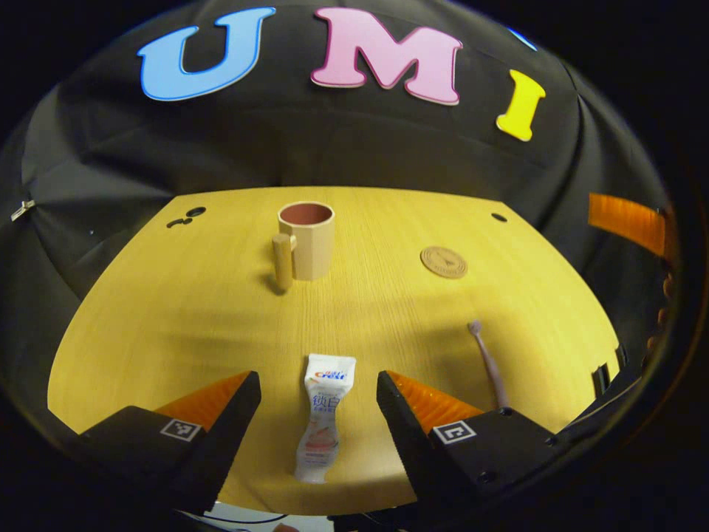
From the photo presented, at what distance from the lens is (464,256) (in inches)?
17.12

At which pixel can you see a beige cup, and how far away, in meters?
(307, 238), 0.299 meters

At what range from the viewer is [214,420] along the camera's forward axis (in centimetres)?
6.8

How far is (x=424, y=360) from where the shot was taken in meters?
0.258

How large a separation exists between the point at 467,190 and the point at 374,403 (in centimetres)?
70.6

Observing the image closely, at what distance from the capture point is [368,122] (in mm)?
455

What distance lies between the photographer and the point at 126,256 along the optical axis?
326mm

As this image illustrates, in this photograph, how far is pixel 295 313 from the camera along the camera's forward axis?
0.293 m

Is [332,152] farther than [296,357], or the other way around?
[332,152]

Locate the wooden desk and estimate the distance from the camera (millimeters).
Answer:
[182,310], 263 millimeters

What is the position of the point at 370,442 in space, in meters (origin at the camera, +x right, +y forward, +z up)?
(0.025, 0.173, -0.199)

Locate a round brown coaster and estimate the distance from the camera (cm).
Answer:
(443, 261), 41.1 cm

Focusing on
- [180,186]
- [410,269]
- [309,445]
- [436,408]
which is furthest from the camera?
[180,186]

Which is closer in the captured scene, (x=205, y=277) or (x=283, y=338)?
(x=283, y=338)

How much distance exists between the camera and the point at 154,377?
6.94 inches

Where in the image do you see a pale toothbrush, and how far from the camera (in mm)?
(488, 361), 255 mm

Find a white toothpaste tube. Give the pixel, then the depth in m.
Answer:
[323,417], 0.166 m

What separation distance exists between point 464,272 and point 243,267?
15.00 inches

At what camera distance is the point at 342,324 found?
11.40 inches

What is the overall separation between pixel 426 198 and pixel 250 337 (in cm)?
59.5

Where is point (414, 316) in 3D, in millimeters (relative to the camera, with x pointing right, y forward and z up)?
(84, 310, -77)

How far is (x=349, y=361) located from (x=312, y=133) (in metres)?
0.528
